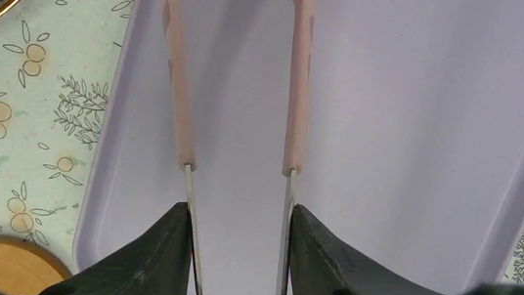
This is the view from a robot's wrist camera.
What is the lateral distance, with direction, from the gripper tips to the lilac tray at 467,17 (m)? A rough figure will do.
0.11 meters to the right

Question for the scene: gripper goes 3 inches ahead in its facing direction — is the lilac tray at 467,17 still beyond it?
Yep

